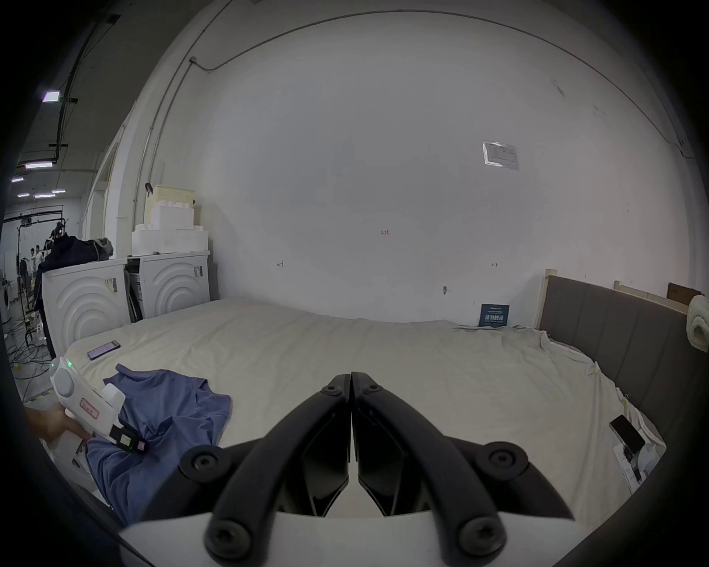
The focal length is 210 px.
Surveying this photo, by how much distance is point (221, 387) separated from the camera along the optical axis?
43.7 cm

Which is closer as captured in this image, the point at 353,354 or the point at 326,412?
the point at 326,412

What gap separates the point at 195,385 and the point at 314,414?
1.880 feet

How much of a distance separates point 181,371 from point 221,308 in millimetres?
680

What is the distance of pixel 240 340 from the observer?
723 millimetres

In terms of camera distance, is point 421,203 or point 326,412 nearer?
point 326,412

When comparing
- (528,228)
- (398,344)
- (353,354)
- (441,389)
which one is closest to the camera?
(441,389)

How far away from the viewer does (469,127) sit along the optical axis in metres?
0.865

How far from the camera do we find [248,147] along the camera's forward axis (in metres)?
1.214

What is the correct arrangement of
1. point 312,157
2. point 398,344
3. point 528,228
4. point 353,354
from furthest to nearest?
point 312,157
point 528,228
point 398,344
point 353,354

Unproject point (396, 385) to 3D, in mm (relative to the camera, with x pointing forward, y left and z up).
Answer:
(519, -111, -275)

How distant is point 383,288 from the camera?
3.708 feet

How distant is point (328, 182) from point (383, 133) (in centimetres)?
43.4

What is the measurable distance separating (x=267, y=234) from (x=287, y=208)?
22.1 centimetres

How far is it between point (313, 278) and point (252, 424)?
94.1cm

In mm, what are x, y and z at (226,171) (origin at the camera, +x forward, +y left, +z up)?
(1294, 1011, 886)

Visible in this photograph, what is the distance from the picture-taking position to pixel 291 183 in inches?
46.18

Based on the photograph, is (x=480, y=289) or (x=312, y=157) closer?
(x=480, y=289)

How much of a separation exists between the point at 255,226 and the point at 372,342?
1077 millimetres

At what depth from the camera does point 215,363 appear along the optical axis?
536 mm

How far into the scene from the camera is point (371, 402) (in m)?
0.077

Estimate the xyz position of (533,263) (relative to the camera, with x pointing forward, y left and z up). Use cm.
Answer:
(89.3, -99.7, 11.5)

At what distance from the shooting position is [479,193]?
0.925 meters
